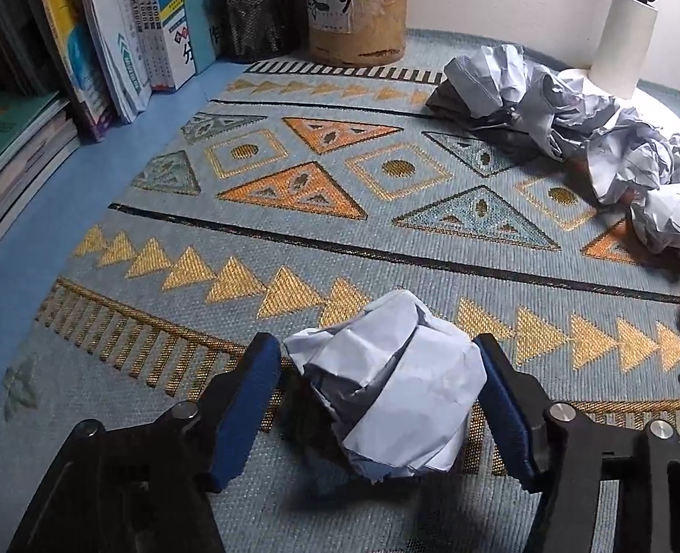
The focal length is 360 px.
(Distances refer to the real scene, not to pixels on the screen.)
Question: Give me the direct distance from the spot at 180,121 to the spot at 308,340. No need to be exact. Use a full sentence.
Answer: As the crow flies, the spot at 180,121 to the spot at 308,340 is 9in.

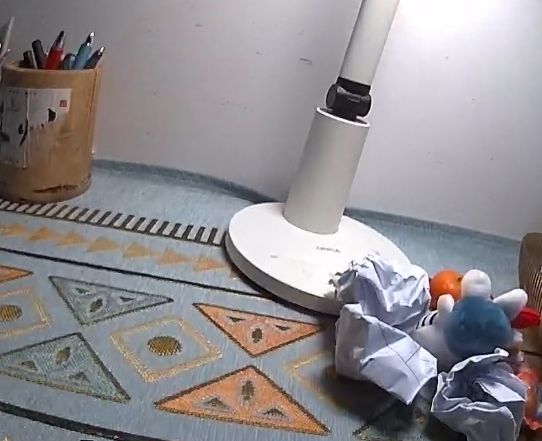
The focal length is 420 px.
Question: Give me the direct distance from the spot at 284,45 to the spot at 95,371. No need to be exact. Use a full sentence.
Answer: As the crow flies, the spot at 284,45 to the spot at 95,371 is 13in.

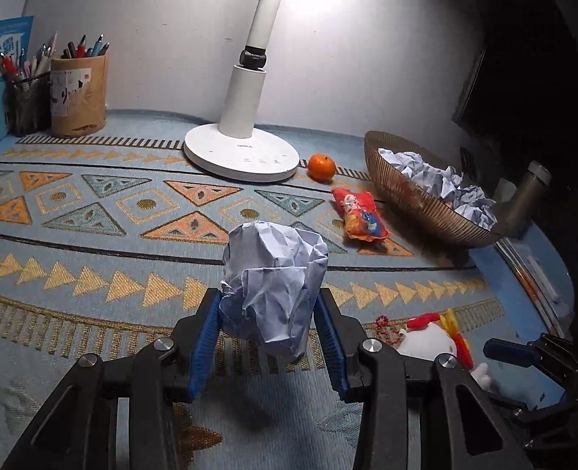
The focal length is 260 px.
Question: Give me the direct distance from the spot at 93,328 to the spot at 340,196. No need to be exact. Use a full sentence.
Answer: As the crow flies, the spot at 93,328 to the spot at 340,196 is 11in.

